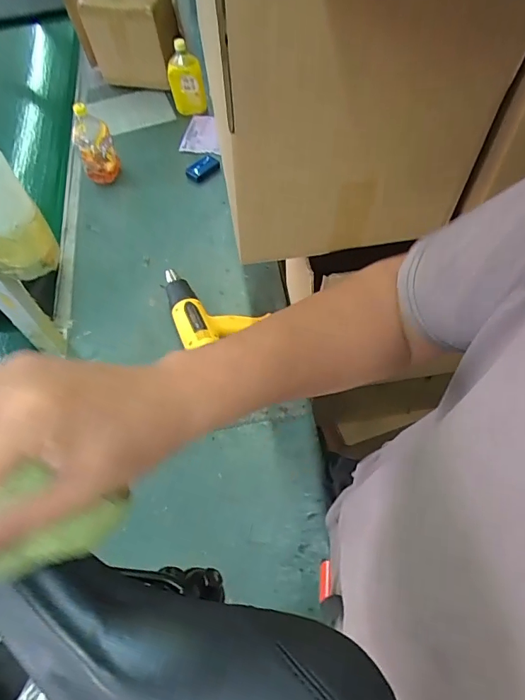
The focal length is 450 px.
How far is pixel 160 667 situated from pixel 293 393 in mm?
191

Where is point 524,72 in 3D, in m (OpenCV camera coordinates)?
(0.270, -0.286, 0.459)

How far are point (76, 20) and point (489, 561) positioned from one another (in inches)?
77.57

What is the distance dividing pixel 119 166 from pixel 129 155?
0.296ft

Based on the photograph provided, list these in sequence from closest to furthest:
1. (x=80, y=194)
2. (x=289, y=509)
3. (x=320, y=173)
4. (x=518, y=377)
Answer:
(x=518, y=377)
(x=320, y=173)
(x=289, y=509)
(x=80, y=194)

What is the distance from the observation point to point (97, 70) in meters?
1.68

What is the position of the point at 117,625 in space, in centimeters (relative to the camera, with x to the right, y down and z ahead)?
(-7.2, 13.6, 22.0)

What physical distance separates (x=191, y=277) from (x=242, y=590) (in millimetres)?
690

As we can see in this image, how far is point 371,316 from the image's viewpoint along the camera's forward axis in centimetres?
37.5

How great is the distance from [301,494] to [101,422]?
0.66 meters

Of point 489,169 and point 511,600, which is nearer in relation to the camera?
point 511,600

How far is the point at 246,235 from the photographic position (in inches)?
24.31

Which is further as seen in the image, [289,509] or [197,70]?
[197,70]

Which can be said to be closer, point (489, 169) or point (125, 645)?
point (125, 645)

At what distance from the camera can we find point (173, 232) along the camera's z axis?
119.7 centimetres

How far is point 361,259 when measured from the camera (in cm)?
67.2

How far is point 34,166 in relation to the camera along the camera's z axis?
144.6cm

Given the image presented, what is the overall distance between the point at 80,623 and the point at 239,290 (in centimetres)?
88.0

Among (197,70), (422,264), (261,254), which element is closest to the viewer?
(422,264)

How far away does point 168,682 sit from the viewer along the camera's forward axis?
20.3 cm

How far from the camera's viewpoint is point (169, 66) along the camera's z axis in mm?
1484

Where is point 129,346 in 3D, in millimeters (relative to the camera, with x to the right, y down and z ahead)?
(-292, -7, 974)

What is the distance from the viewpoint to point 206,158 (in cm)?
137.4
